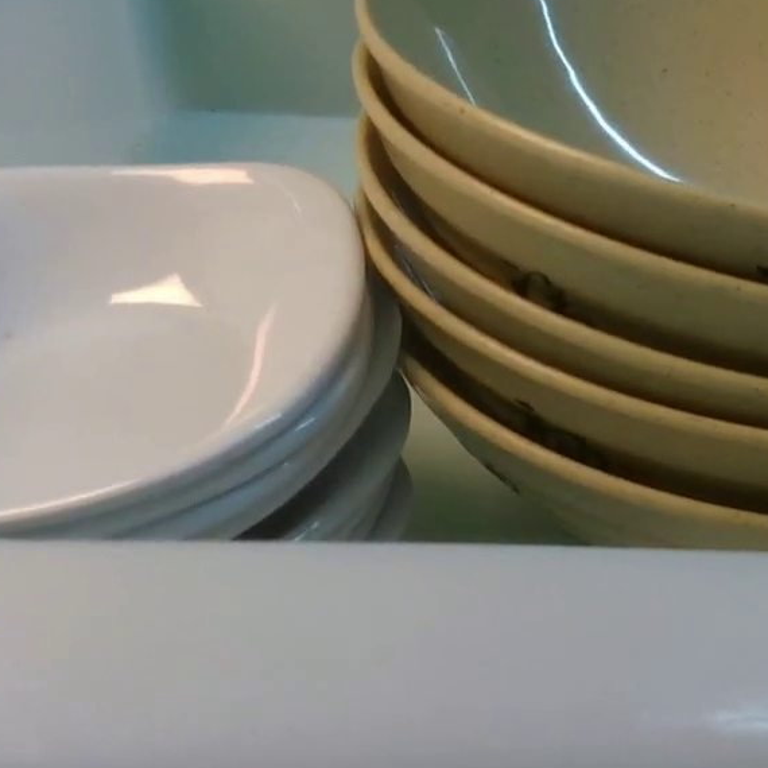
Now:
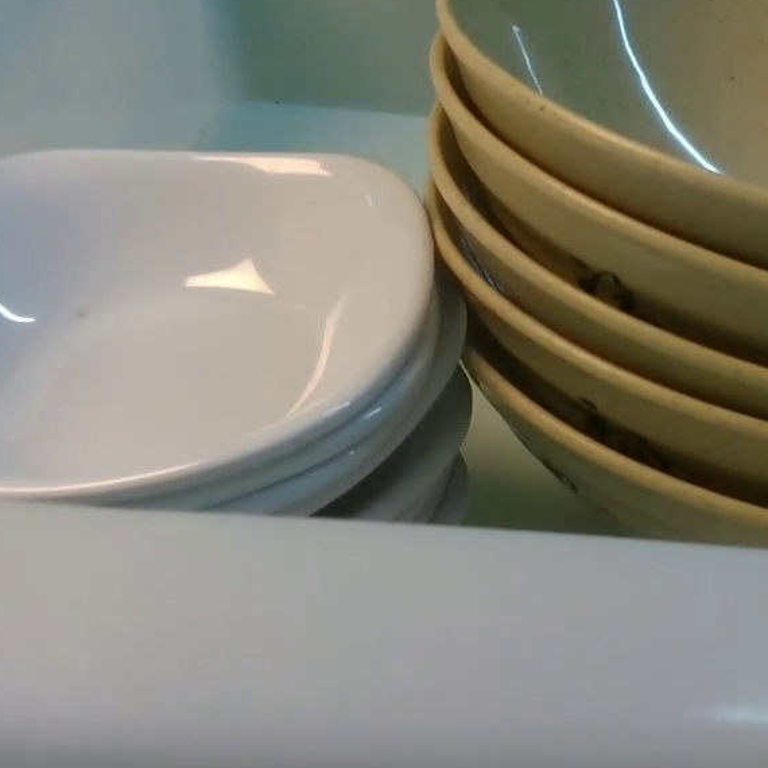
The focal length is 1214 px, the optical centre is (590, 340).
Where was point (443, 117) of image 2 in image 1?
[369, 124]
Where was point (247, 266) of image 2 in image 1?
[174, 280]
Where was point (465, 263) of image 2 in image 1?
[397, 269]
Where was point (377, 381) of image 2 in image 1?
[309, 393]
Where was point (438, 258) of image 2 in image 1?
[369, 265]
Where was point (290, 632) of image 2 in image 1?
[201, 661]
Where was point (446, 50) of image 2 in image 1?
[368, 57]
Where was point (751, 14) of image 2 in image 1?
[679, 5]
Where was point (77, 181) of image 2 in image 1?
out of view
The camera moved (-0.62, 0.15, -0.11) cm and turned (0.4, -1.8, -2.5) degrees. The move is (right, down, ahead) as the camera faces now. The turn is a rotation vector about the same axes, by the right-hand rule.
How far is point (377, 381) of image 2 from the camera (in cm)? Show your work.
Match in image 1: (309, 393)
Lens distortion: small
Corrected for the turn = (309, 393) rotated by (-0.4, 1.8, 2.5) degrees = (347, 390)
Shift in x = 347 - 377 = -30 px
Pixels from centre = 347 - 590 = -243 px
Depth = (focal length · move right - pixels from centre · move ahead) / shift = (1214 · (-0.62) - (-243) · (-0.11)) / (-30) = (-752.68 - 26.73) / (-30) = -779.41 / (-30) = 26.0 cm
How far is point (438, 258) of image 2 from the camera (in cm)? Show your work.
Match in image 1: (369, 265)
Lens distortion: small
Corrected for the turn = (369, 265) rotated by (-0.4, 1.8, 2.5) degrees = (412, 265)
Shift in x = 412 - 438 = -26 px
Pixels from centre = 412 - 590 = -178 px
Depth = (focal length · move right - pixels from centre · move ahead) / shift = (1214 · (-0.62) - (-178) · (-0.11)) / (-26) = (-752.68 - 19.58) / (-26) = -772.26 / (-26) = 29.7 cm
